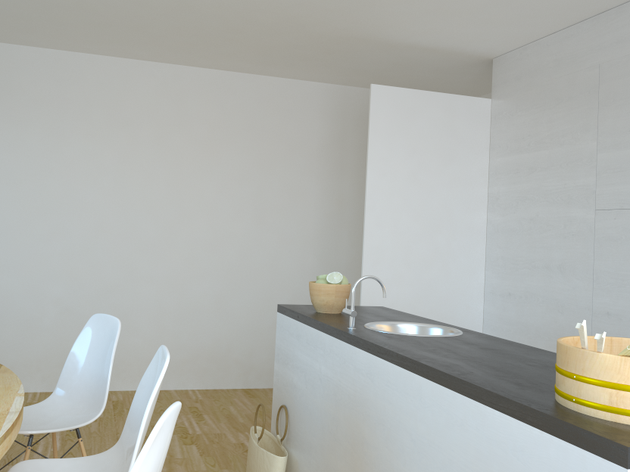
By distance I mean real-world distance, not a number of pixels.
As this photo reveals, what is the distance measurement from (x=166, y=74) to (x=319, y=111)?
137cm

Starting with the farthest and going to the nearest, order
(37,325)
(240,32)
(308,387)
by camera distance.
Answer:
(37,325) → (240,32) → (308,387)

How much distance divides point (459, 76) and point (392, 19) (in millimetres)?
1502

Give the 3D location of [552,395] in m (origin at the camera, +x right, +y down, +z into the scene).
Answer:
(0.57, 0.38, 1.65)

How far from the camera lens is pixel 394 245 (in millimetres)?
4694

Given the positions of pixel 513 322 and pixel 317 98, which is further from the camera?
pixel 317 98

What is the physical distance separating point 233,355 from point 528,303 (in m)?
2.52

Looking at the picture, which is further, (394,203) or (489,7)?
(394,203)

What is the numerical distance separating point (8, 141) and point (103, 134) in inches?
28.0

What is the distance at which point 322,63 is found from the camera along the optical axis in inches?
208

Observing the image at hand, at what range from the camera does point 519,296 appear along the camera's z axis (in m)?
4.53

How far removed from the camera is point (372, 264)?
464 cm

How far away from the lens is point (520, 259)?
4.53 m

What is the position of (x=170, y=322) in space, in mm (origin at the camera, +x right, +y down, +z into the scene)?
(-1192, 715, 5547)

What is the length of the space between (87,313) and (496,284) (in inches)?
124

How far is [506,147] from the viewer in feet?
15.5

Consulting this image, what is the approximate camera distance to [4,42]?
16.7 ft

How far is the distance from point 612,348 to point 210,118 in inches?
174

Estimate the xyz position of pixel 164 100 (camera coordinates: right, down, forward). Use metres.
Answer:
(-1.25, -1.13, 5.51)

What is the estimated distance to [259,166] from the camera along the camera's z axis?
577 centimetres

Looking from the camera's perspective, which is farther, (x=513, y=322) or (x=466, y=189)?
(x=466, y=189)

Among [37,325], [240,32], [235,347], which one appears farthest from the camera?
[235,347]

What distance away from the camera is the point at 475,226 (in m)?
4.90
